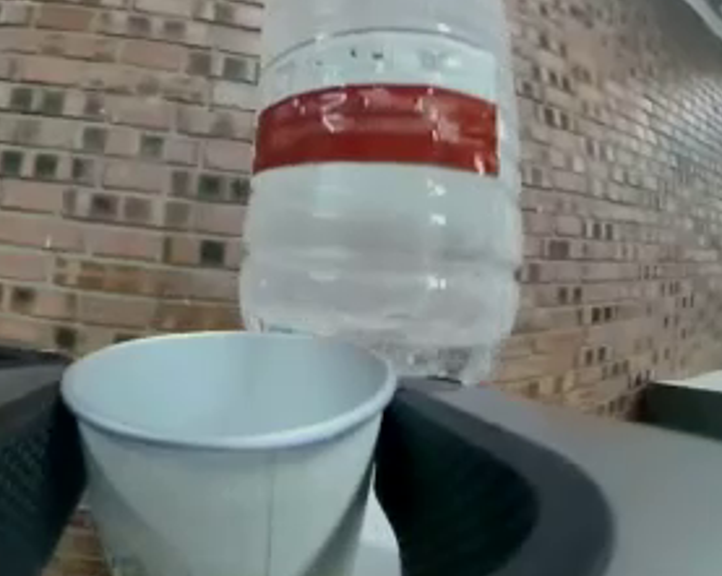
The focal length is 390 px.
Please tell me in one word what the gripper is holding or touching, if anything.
Cup
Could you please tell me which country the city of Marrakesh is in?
Marrakesh is in Morocco.
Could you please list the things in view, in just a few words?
Cup, clear bottle, gripper, brick wall
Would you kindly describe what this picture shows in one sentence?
A gripper with dark fingers holds a pale paper cup in front of a clear plastic bottle with a red band, with a brick wall behind them.
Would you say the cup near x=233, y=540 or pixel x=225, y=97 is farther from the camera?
Pixel x=225, y=97
